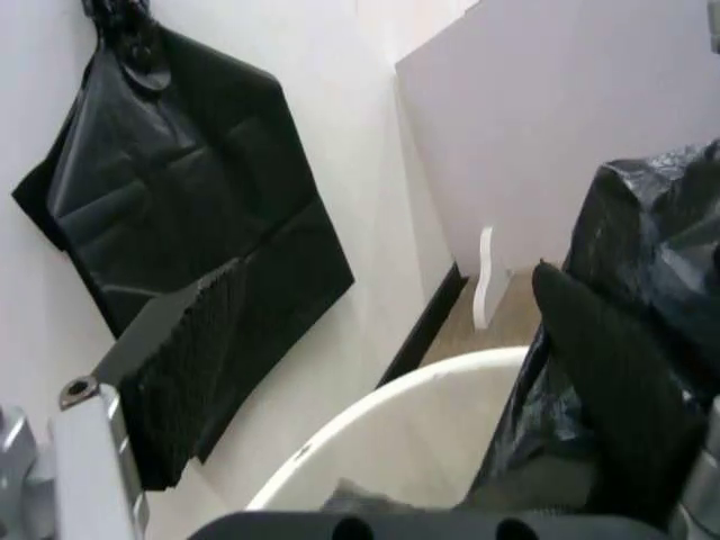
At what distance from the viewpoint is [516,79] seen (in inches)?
25.16

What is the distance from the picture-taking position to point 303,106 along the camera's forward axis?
606mm

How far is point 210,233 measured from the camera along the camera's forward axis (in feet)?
1.45

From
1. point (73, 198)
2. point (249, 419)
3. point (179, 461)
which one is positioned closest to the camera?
point (179, 461)

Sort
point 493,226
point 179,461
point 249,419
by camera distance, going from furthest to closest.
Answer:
point 493,226
point 249,419
point 179,461

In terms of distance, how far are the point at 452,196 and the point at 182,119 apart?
1.849 ft

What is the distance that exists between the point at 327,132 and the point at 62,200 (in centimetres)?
39.6

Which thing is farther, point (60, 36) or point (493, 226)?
point (493, 226)

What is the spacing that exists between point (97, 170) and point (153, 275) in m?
0.10

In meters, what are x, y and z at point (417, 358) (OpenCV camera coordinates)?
(0.122, 0.130, 0.750)

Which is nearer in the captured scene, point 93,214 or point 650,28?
point 93,214

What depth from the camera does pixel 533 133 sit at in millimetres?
658

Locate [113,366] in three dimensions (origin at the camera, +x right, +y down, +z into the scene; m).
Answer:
(-0.052, 0.015, 0.077)

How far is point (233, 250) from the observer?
1.510 ft

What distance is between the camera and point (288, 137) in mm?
530

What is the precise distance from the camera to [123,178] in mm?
383

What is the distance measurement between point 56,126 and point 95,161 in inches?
2.18

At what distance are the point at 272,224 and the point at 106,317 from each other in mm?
212

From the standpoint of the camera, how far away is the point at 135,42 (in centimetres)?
40.9

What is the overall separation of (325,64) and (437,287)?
0.42 m

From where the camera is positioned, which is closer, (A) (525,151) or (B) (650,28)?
(B) (650,28)

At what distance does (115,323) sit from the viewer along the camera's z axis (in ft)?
1.20

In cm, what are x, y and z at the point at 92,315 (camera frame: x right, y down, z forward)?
(-28.2, 3.3, 38.3)
